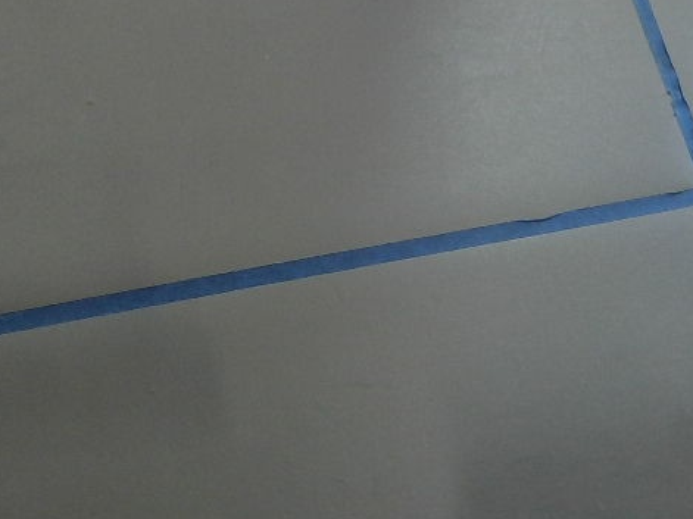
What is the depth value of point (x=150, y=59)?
It's 383 mm away.
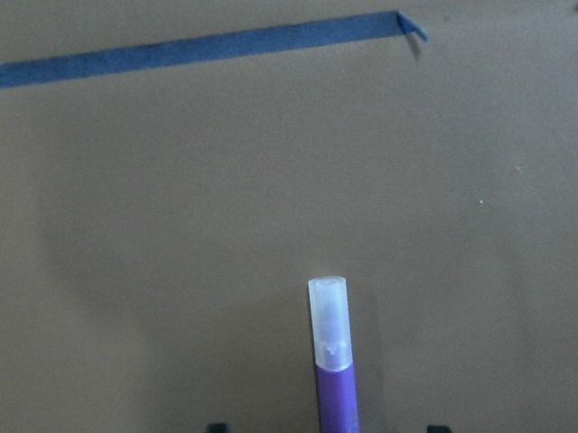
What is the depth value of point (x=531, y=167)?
It's 174 mm away.
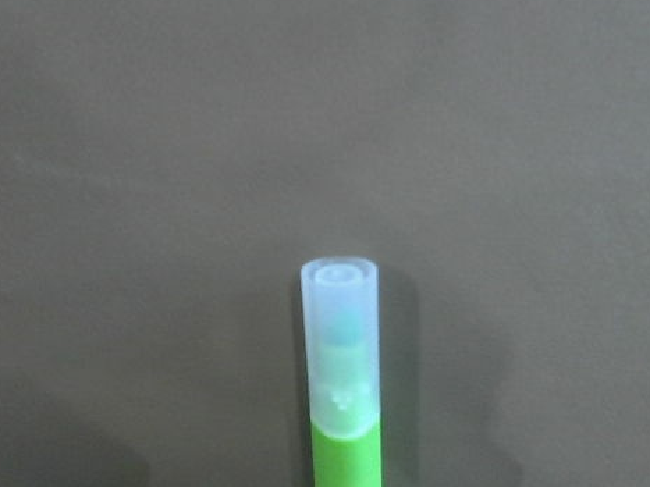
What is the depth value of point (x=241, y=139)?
It's 131 mm away.
